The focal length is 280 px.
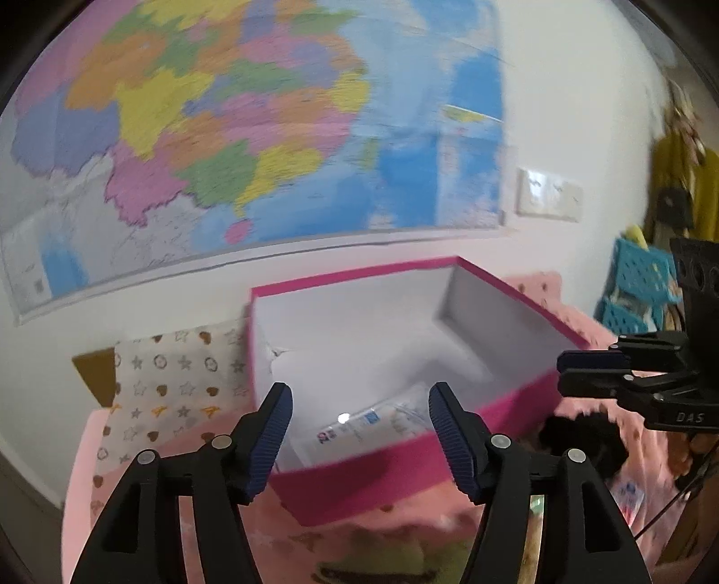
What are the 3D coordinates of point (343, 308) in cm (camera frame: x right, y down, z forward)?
(-2.1, -0.8, 34.8)

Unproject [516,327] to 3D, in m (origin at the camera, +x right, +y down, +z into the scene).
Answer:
(0.179, 0.014, 0.281)

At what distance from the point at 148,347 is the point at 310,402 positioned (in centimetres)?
23.3

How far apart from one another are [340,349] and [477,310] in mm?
187

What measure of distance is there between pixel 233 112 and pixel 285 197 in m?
0.120

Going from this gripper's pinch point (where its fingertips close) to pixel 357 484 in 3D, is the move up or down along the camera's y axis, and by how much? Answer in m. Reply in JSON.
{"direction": "down", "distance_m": 0.067}

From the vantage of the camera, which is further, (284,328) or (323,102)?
(284,328)

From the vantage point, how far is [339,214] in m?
0.316

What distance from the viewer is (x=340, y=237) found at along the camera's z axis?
0.332 meters

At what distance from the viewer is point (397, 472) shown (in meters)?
0.152

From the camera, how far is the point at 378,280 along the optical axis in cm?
34.4

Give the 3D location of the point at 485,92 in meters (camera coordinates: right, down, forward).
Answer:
(0.183, -0.323, 0.274)

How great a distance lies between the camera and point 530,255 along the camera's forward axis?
1.482ft

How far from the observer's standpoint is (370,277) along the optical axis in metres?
0.339

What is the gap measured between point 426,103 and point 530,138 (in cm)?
21.5

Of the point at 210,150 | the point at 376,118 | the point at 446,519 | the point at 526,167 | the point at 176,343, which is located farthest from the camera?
the point at 526,167

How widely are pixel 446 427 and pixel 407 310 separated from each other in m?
0.303

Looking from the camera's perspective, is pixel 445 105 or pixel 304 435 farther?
pixel 445 105

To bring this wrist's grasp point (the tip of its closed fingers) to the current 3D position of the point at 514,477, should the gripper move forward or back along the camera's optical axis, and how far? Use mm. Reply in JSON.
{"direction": "back", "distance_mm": 75}

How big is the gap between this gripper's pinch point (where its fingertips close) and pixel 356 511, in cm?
12.5

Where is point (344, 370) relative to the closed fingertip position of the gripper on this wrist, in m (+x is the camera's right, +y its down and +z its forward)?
(-0.018, 0.031, 0.188)

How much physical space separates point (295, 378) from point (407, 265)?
0.640 feet

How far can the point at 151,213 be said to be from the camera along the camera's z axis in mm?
235

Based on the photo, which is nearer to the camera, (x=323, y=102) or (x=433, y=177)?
(x=323, y=102)

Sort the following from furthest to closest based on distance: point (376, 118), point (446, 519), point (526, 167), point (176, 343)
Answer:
1. point (526, 167)
2. point (176, 343)
3. point (376, 118)
4. point (446, 519)

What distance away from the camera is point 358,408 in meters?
0.270

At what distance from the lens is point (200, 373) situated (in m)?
0.306
